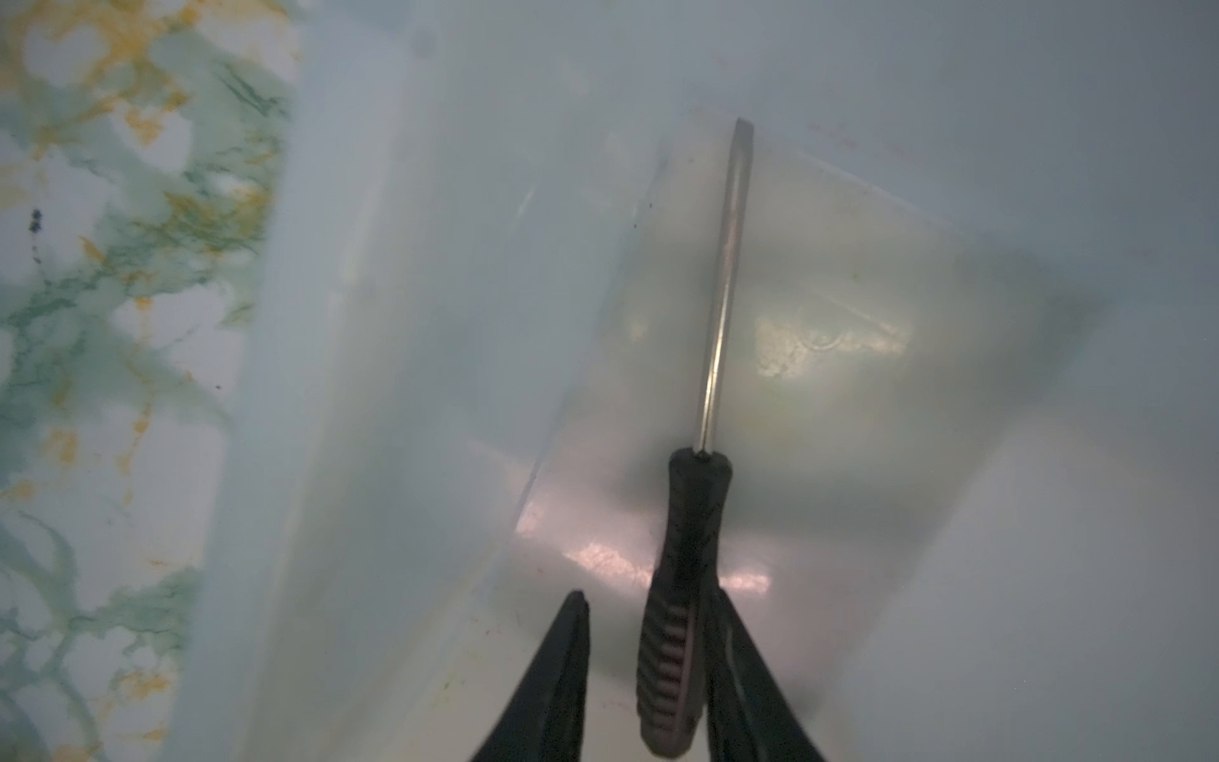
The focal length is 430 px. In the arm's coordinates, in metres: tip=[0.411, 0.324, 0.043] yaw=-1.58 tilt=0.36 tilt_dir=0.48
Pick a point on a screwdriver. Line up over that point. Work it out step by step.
Screwdriver: at (670, 675)
Spot straight below the gripper: (648, 544)
Gap right in the picture: about 0.008 m
Gap up in the picture: about -0.020 m
Picture right, in the arm's axes = (cos(yaw), sin(yaw)) = (cos(-1.58), sin(-1.58)) = (-0.009, -1.000)
Picture up, in the arm's axes = (-sin(yaw), cos(yaw)) = (1.000, -0.009)
Move = gap right * picture right + gap up * picture up = 0.008 * (-0.009, -1.000) + (-0.020) * (1.000, -0.009) = (-0.020, -0.008) m
New position = tip + move = (0.411, 0.324) + (-0.020, -0.008) = (0.391, 0.316) m
Distance to move = sqrt((-0.020)^2 + (-0.008)^2) = 0.022 m
Lined up before moving (within 0.02 m)? 0.022 >= 0.02, so no
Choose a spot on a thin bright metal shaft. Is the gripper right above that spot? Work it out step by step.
Thin bright metal shaft: at (743, 136)
Spot straight below the gripper: (648, 544)
Gap right in the picture: about 0.023 m
Gap up in the picture: about 0.098 m
Picture right, in the arm's axes = (cos(yaw), sin(yaw)) = (cos(-1.58), sin(-1.58)) = (-0.009, -1.000)
Picture up, in the arm's axes = (-sin(yaw), cos(yaw)) = (1.000, -0.009)
Move = gap right * picture right + gap up * picture up = 0.023 * (-0.009, -1.000) + 0.098 * (1.000, -0.009) = (0.098, -0.024) m
New position = tip + move = (0.411, 0.324) + (0.098, -0.024) = (0.509, 0.300) m
Distance to move = sqrt(0.098^2 + (-0.024)^2) = 0.101 m
Lined up (within 0.02 m)? 0.101 >= 0.02, so no
